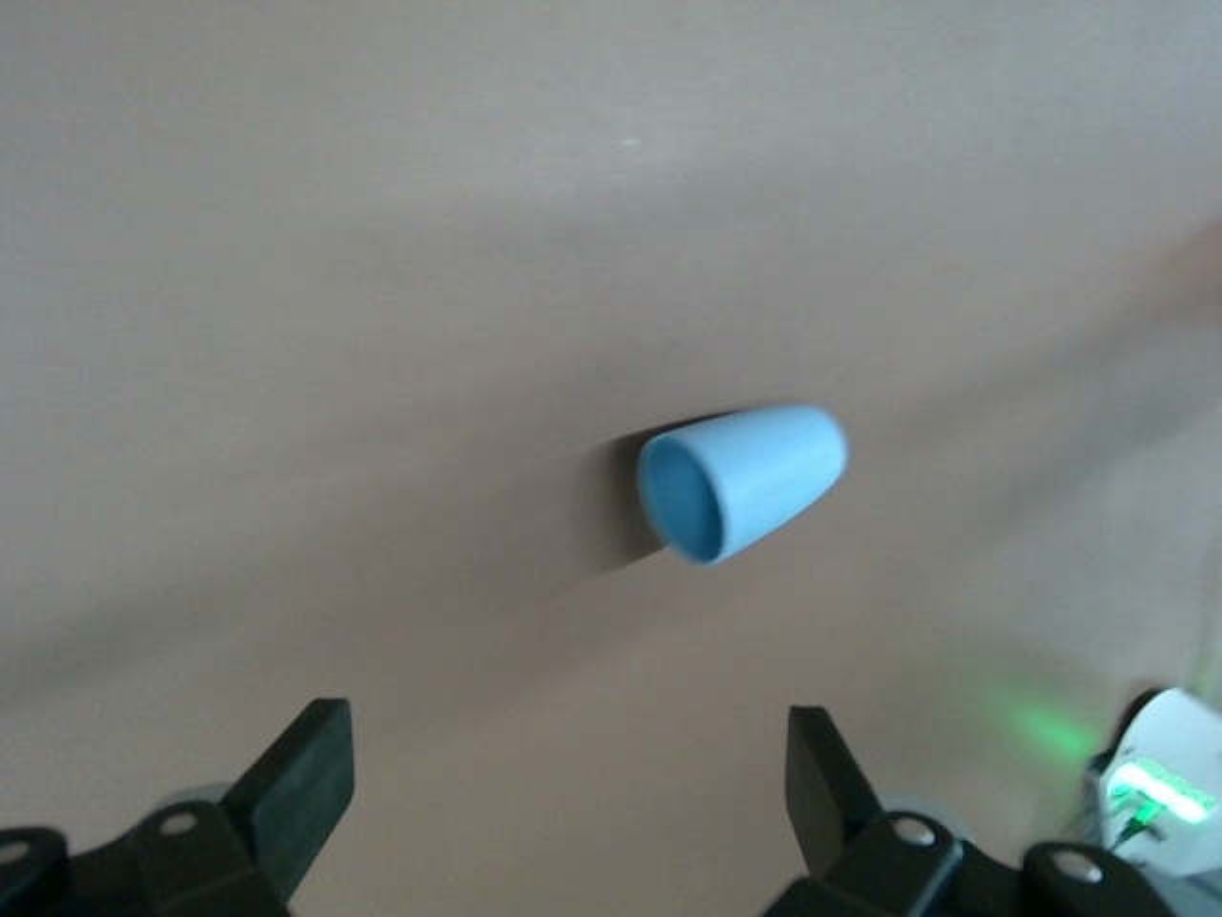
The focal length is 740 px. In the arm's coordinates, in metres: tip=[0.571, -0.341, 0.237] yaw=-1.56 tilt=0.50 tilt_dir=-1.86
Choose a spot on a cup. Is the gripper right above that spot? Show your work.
Cup: pixel (728, 478)
Going straight down, the gripper lands at: (377, 498)
Error right in the image ≈ 0.161 m
Error up in the image ≈ 0.006 m
Image right, in the arm's axes = (cos(yaw), sin(yaw)) = (cos(-1.56), sin(-1.56)) = (0.011, -1.000)
Image up, in the arm's axes = (-sin(yaw), cos(yaw)) = (1.000, 0.011)
Move = error right · image right + error up · image up = 0.161 · (0.011, -1.000) + 0.006 · (1.000, 0.011) = (0.008, -0.161) m
Target = tip + move = (0.571, -0.341) + (0.008, -0.161) = (0.579, -0.502) m
Length of the move = √(0.008² + (-0.161)²) = 0.161 m
Lined up (within 0.02 m)? 0.161 ≥ 0.02, so no
